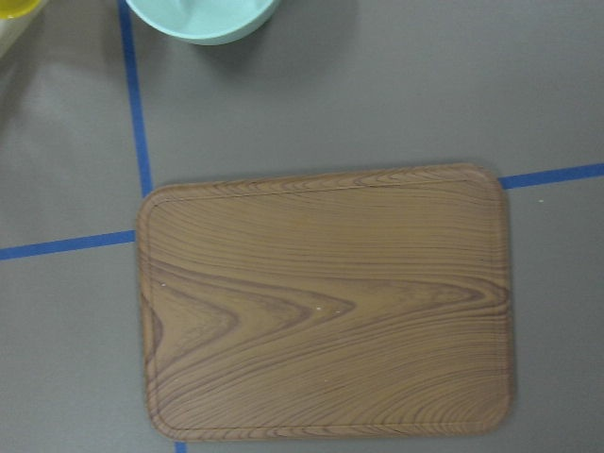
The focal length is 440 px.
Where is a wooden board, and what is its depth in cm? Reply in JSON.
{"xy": [327, 306], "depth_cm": 35.5}
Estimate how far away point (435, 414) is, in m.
0.35
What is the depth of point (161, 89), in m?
0.38
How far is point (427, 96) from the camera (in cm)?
35.9
